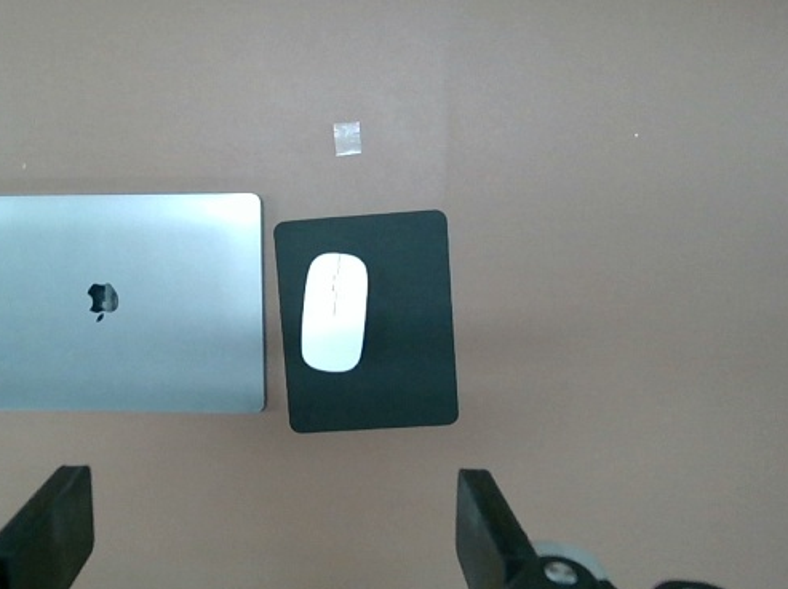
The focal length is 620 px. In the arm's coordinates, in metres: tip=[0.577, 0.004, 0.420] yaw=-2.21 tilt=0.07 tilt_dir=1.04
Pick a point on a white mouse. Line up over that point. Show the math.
White mouse: pixel (336, 275)
Where the gripper would land: (336, 273)
Offset right in the image ≈ 0.000 m
Offset up in the image ≈ -0.002 m
Image right, in the arm's axes = (cos(yaw), sin(yaw)) = (cos(-2.21), sin(-2.21)) = (-0.597, -0.803)
Image up, in the arm's axes = (-sin(yaw), cos(yaw)) = (0.803, -0.597)
Move = offset right × image right + offset up × image up = 0.000 × (-0.597, -0.803) + (-0.002) × (0.803, -0.597) = (-0.002, 0.001) m
Target = tip + move = (0.577, 0.004) + (-0.002, 0.001) = (0.575, 0.005) m
Length of the move = √((-0.002)² + 0.001²) = 0.002 m
Lined up to begin with (within 0.02 m)? 0.002 < 0.02, so yes
